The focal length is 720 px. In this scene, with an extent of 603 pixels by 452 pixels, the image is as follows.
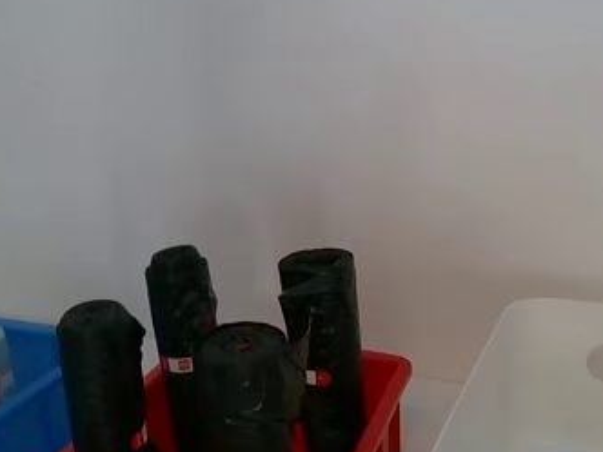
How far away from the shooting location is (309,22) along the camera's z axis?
55.9 centimetres

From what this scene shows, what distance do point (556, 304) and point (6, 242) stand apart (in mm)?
542

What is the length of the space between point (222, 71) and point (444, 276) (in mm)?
246

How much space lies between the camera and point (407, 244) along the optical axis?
0.58 m

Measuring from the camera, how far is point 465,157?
541 millimetres

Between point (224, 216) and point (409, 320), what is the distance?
0.19 m

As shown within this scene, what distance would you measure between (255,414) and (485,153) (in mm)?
292

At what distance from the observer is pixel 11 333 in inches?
23.37

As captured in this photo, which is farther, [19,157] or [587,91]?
[19,157]

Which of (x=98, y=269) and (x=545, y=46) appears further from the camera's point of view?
(x=98, y=269)

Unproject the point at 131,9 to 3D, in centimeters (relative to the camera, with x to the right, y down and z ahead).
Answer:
(-13.6, -17.6, 61.6)

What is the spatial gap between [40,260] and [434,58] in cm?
44.3

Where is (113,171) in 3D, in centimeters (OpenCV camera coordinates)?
(-16.7, -4.8, 67.5)

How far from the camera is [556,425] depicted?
0.49 metres

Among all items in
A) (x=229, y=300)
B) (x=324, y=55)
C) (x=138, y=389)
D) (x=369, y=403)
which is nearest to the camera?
(x=138, y=389)

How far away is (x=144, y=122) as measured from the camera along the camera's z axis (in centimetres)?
64.6

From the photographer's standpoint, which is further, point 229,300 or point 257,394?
point 229,300

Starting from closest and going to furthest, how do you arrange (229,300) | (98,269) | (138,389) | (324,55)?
(138,389)
(324,55)
(229,300)
(98,269)

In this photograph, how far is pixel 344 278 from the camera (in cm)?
43.6

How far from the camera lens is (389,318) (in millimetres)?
612

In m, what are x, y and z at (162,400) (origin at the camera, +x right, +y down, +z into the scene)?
(-0.095, 0.122, 0.509)

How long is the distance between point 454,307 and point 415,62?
201mm

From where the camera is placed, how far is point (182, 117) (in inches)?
24.77
